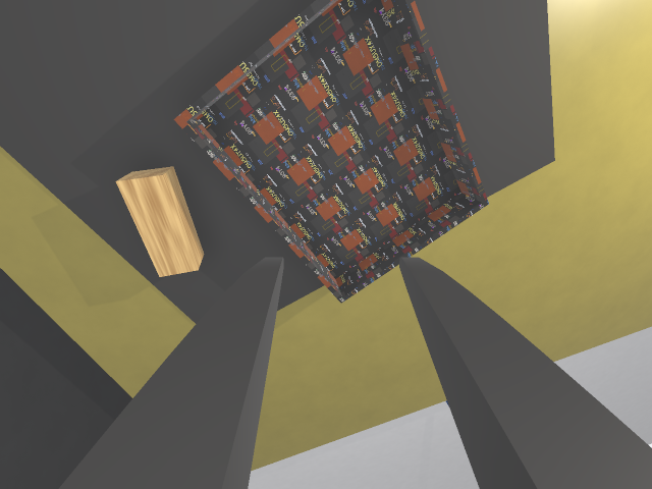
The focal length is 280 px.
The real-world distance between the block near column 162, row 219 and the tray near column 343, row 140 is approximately 8.7 inches.
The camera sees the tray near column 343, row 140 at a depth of 13.2 inches.
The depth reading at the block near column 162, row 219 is 11.9 inches.
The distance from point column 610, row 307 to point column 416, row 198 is 22.7 inches.
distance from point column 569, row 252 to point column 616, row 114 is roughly 8.9 inches
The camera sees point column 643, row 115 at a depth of 16.1 inches.
